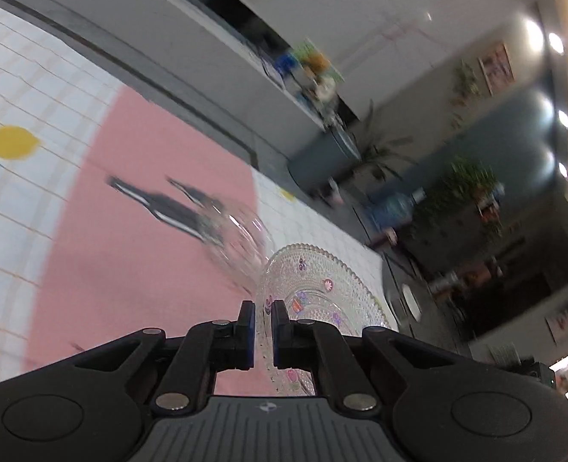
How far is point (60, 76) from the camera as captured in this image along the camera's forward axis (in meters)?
0.31

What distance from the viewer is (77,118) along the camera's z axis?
1.017ft

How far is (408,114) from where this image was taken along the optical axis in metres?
2.11

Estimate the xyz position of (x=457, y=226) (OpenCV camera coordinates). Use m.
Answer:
(1.694, -0.046, 2.796)

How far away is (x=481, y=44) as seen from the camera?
1641mm

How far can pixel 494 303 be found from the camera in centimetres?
399.5

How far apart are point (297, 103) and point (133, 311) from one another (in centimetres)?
163.2

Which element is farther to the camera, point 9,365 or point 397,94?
point 397,94

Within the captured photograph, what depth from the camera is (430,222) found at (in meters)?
2.71

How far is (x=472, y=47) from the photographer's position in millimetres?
1664

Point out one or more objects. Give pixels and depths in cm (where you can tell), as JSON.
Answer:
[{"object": "grey ledge", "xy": [189, 87], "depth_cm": 146.0}, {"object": "clear beaded glass plate", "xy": [321, 297]}]

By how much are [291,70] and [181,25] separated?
27.40 inches

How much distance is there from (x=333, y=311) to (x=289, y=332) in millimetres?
85

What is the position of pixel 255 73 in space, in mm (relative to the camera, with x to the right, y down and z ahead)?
(-135, -805, 1494)

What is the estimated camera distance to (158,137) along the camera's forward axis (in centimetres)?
42.1

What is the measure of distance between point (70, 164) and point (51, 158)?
0.89 inches

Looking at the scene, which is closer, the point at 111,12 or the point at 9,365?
the point at 9,365

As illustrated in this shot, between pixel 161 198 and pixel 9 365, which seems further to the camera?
pixel 161 198
